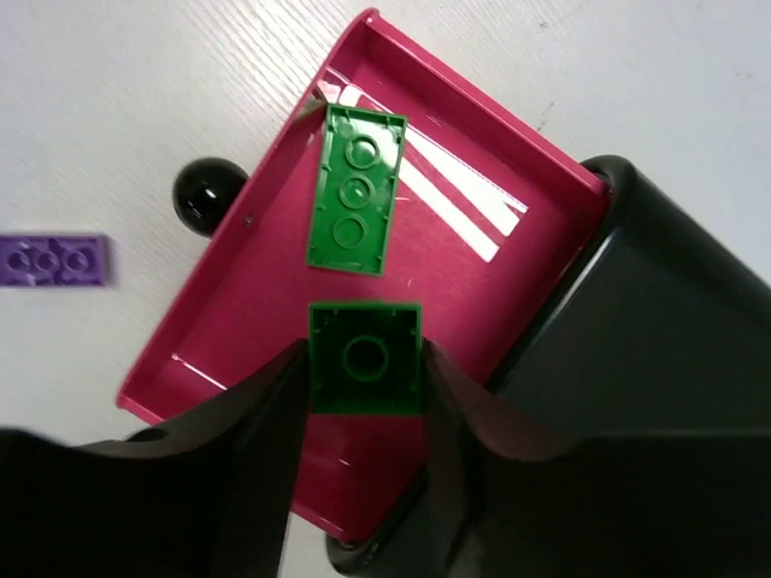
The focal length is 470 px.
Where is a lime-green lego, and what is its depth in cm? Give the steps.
Location: (363, 151)
Edge pixels: (346, 270), (367, 110)
Span in pixels = sqrt((367 - 346)^2 + (270 - 110)^2) = 161 px
Physical span ≈ 6.2 cm
Distance from the camera = focal length * physical span / span in pixels = 470 * 6.2 / 161 = 18.1 cm
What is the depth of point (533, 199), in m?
0.199
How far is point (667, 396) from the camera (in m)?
0.172
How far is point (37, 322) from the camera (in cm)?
30.5
